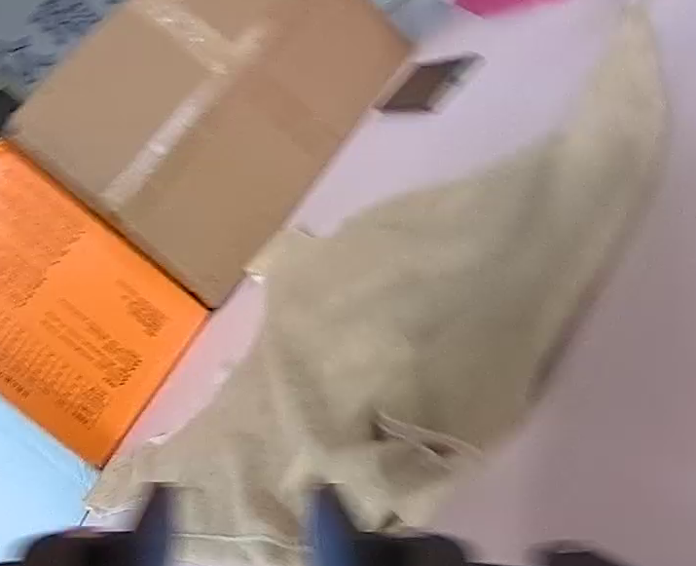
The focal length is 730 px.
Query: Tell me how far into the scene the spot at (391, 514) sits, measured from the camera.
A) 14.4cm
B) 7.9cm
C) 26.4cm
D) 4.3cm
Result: C
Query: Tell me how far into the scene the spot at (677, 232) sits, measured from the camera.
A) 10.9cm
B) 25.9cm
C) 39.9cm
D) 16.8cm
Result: B
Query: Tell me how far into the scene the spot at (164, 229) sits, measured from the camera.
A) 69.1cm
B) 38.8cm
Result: A
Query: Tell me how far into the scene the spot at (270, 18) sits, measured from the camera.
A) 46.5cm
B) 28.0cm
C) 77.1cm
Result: C
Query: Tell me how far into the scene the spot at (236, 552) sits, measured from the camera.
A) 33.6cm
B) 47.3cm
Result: A
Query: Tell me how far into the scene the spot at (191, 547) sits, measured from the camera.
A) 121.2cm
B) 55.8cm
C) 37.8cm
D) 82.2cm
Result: C
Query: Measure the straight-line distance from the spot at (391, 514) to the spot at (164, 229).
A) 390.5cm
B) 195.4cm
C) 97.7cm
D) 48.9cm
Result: D
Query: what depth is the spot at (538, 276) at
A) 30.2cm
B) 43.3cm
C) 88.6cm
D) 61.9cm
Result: A
